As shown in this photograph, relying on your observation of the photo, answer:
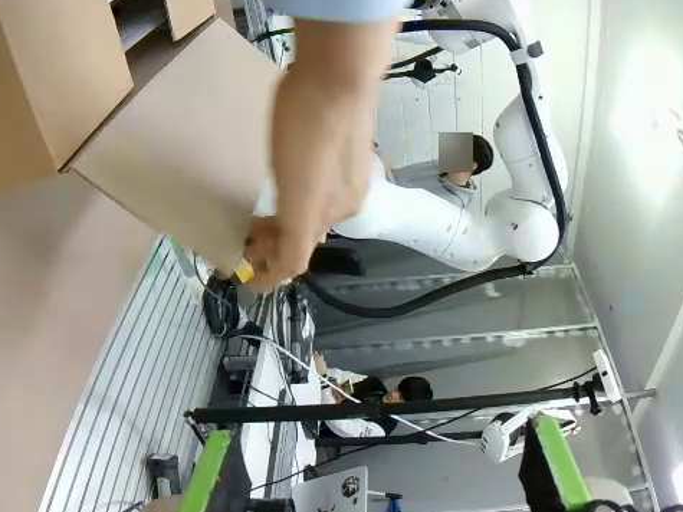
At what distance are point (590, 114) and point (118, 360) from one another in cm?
370.1

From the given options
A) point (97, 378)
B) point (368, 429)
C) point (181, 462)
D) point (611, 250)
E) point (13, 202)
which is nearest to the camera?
point (13, 202)

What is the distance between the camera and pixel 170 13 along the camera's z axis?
40.5 cm

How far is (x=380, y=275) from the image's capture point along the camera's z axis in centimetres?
343.0

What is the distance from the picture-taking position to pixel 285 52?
5.860ft

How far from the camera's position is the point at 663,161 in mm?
2537

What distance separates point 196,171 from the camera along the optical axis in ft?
1.129

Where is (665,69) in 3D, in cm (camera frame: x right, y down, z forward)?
(178.2, -104.9, 237.3)

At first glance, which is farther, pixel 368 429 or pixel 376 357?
pixel 376 357

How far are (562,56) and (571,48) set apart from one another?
89 mm

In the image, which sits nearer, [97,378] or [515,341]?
[97,378]

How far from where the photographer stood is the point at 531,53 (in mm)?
840

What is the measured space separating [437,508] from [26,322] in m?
2.577

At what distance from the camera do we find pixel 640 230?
289.0 cm

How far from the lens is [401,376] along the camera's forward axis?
136.48 inches

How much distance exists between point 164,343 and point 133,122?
23.80 inches

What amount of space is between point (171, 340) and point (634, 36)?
3.098 meters

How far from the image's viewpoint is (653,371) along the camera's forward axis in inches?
105.50

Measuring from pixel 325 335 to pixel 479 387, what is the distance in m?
1.100

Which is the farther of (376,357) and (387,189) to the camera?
(376,357)

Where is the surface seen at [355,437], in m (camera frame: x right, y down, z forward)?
(0.071, 0.896, 2.467)

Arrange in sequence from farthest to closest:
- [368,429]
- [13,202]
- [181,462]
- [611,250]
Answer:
[611,250]
[368,429]
[181,462]
[13,202]

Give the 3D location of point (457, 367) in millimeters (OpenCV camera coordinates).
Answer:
(778, 741, 3368)
